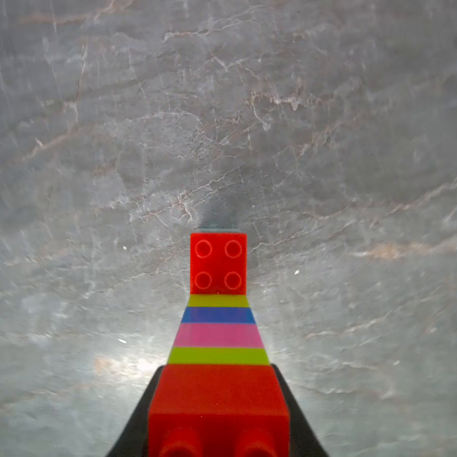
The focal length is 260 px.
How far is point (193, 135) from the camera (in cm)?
19.8
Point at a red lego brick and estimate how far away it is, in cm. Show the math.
Position in the image: (217, 250)
Edge pixels: (190, 263), (246, 263)
Size in pixels = 246 − 190 = 56 px
Actual size ≈ 3.1 cm
Distance = focal length × actual size / size in pixels = 260 × 3.1 / 56 = 14.4 cm
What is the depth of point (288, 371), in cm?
20.0
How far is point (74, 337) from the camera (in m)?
0.213
